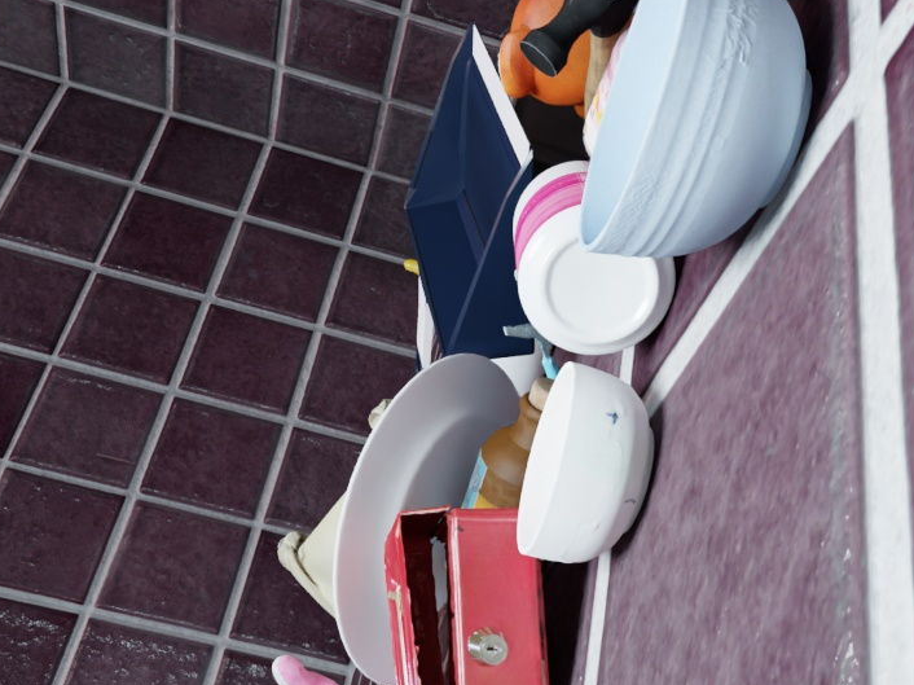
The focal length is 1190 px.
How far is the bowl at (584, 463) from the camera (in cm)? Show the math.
Endpoints: (612, 374), (565, 564)
True size ~ 10.4 cm
Size in pixels = sqrt((612 - 565)**2 + (564 - 374)**2) = 196 px
Depth = focal length * true size / size in pixels = 1190 * 10.4 / 196 = 63.1 cm
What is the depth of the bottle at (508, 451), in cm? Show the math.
Endpoints: (538, 377), (501, 508)
True size ~ 9.2 cm
Size in pixels = sqrt((538 - 501)**2 + (508 - 377)**2) = 136 px
Depth = focal length * true size / size in pixels = 1190 * 9.2 / 136 = 80.5 cm
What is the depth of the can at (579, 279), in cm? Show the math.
Endpoints: (585, 161), (585, 355)
True size ~ 11.9 cm
Size in pixels = 355 - 161 = 194 px
Depth = focal length * true size / size in pixels = 1190 * 11.9 / 194 = 73.0 cm
